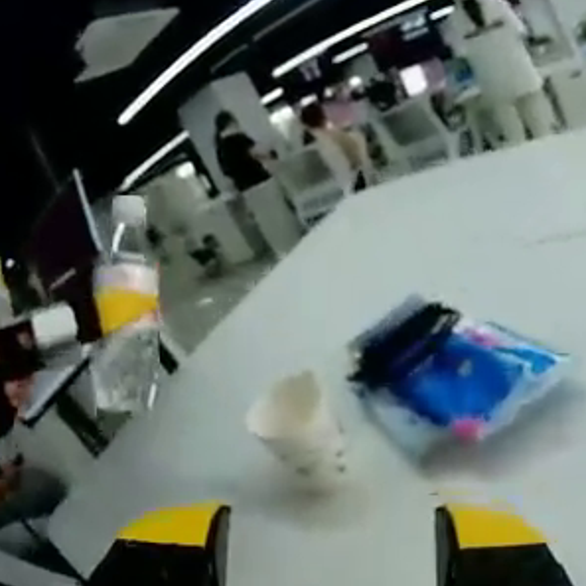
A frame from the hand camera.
Tell me how long the paper cup at (x=308, y=437) is, end to end.
(A) 0.139m
(B) 0.195m
(C) 0.099m
(C)
The paper cup at (x=308, y=437) less wide than 0.022m?
(A) No
(B) Yes
(A)
What depth does the camera see the paper cup at (x=308, y=437) at?
(A) 0.599m
(B) 0.290m
(C) 0.141m
(B)
